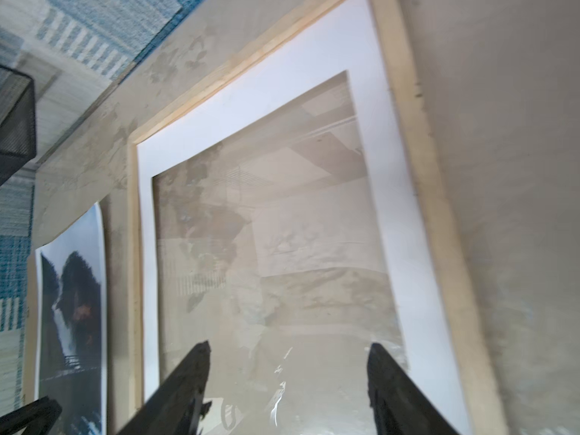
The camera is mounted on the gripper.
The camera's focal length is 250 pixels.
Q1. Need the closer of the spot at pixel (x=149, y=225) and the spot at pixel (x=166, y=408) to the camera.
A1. spot at pixel (x=166, y=408)

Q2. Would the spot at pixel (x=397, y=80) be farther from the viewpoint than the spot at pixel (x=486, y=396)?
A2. yes

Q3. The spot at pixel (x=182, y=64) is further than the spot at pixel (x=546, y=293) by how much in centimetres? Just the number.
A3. 19.2

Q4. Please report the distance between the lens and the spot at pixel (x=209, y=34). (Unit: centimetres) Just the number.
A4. 29.8

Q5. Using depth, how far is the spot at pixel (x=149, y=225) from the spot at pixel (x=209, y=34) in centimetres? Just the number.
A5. 22.9

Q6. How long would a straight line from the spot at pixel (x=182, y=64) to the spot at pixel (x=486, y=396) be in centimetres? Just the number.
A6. 40.9

